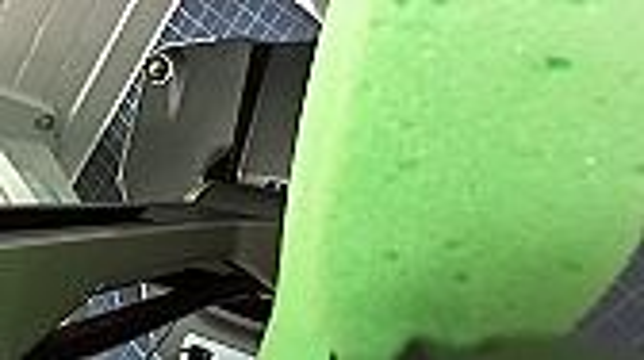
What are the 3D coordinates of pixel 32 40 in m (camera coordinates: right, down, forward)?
(-0.706, -0.360, 0.836)

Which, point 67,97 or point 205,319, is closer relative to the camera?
point 205,319

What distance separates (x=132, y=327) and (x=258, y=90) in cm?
42.4

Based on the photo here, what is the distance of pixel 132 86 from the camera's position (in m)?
1.028

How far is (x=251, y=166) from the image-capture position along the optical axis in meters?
0.530

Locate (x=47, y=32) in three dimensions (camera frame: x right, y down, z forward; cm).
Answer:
(-67.7, -38.5, 84.9)

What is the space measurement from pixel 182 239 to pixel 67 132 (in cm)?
108.2

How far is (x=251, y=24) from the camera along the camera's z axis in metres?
0.866

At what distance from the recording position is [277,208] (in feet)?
1.307

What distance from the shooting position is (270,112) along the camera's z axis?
0.542 metres

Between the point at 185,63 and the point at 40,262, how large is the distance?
50.7cm

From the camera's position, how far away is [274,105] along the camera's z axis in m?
0.543

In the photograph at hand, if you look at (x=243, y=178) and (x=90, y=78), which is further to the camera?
(x=90, y=78)

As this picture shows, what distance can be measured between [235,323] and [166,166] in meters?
0.284

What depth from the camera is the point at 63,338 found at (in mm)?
177

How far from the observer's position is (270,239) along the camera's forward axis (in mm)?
310

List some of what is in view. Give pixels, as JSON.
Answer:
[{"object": "bright green sponge", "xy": [461, 174]}]

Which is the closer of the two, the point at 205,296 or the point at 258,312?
the point at 205,296
